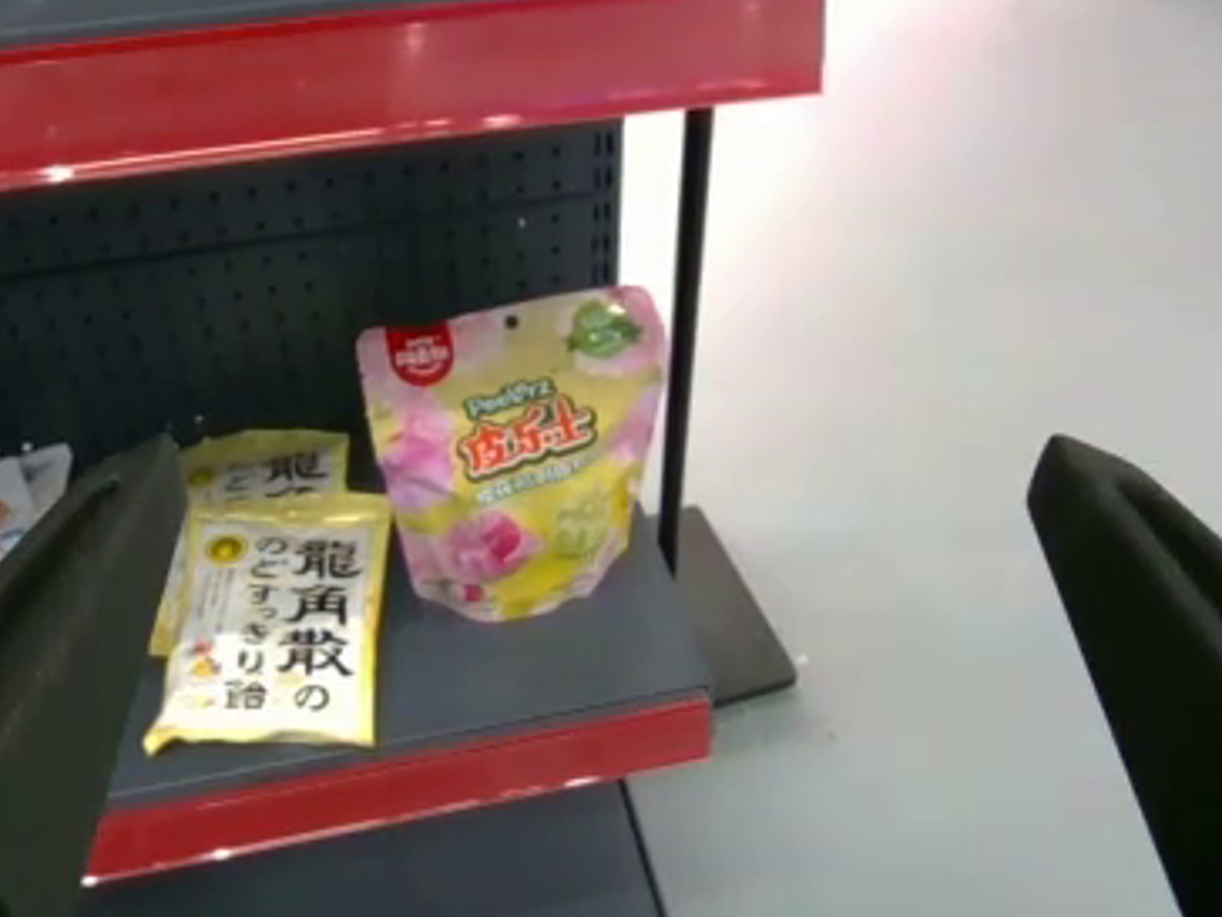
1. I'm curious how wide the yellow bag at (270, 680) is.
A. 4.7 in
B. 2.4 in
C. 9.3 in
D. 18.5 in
A. 4.7 in
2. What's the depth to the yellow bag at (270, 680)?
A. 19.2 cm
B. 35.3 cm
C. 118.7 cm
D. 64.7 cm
D. 64.7 cm
